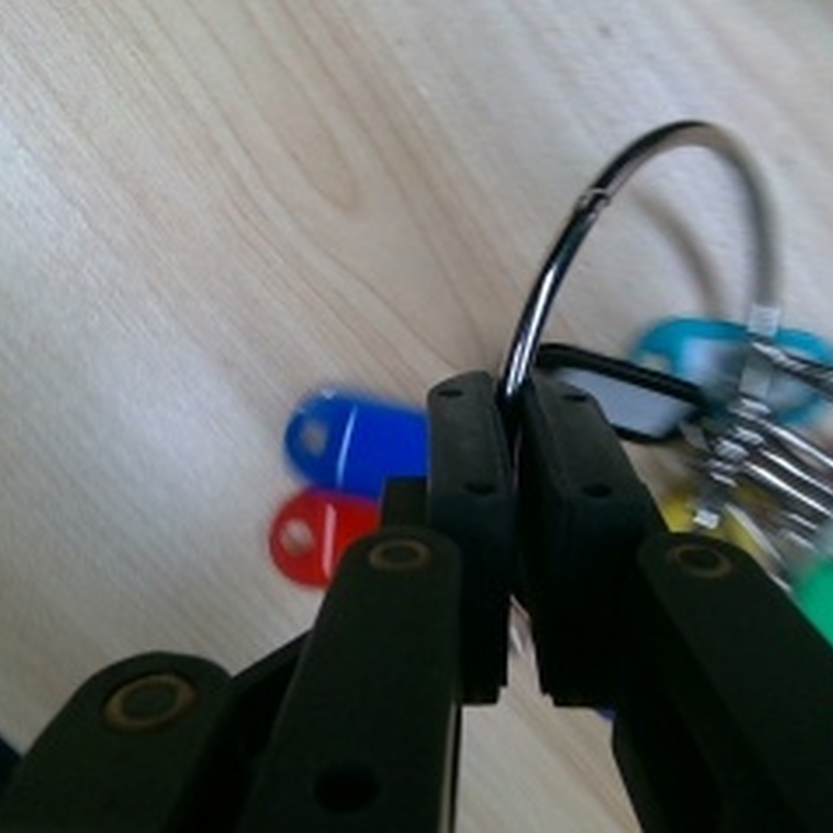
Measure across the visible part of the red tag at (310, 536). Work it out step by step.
Actual span: about 2.2 cm
Edges: (281, 571), (345, 497)
Span in pixels = sqrt((345 - 281)^2 + (571 - 497)^2) = 98 px
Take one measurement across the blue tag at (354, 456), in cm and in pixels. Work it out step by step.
Actual span: about 2.1 cm
Edges: (345, 492), (369, 397)
Span in pixels = sqrt((369 - 345)^2 + (492 - 397)^2) = 98 px
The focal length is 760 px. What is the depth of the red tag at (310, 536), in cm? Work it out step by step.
Depth = focal length * actual span / span in pixels = 760 * 2.2 / 98 = 17.1 cm
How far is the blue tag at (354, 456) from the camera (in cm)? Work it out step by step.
Depth = focal length * actual span / span in pixels = 760 * 2.1 / 98 = 16.3 cm
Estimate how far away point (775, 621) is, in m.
0.07
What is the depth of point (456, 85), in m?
0.15
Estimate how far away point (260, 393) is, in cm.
15.6
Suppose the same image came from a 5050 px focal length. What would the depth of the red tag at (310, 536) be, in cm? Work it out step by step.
Depth = focal length * actual span / span in pixels = 5050 * 2.2 / 98 = 113.4 cm
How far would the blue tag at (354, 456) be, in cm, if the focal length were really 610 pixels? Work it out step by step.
Depth = focal length * actual span / span in pixels = 610 * 2.1 / 98 = 13.1 cm
